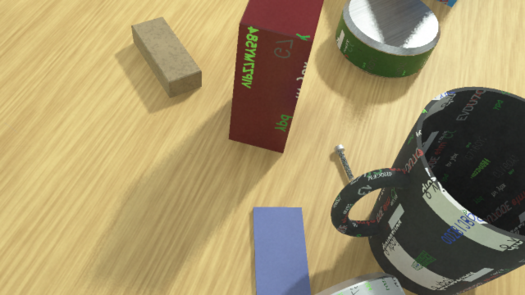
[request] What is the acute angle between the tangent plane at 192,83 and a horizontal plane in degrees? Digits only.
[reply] 90
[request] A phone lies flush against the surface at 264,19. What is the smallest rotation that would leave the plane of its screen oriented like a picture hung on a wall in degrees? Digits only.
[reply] 90
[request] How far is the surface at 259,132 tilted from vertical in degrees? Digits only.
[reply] 0
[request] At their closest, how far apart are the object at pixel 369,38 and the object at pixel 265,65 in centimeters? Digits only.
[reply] 6.1
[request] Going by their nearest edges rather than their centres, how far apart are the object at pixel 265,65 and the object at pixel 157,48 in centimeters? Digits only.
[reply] 3.4
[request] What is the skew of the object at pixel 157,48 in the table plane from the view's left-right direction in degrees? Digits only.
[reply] 58
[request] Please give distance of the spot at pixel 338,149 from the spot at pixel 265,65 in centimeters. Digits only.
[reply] 9.8
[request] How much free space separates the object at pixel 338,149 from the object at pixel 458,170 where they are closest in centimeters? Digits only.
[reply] 2.1
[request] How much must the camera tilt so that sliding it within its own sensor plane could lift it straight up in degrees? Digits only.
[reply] 54
